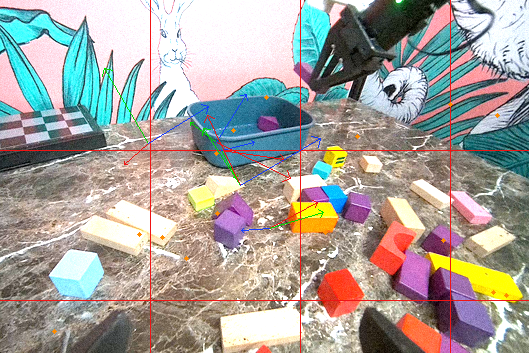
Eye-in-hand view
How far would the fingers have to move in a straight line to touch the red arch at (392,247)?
260 mm.

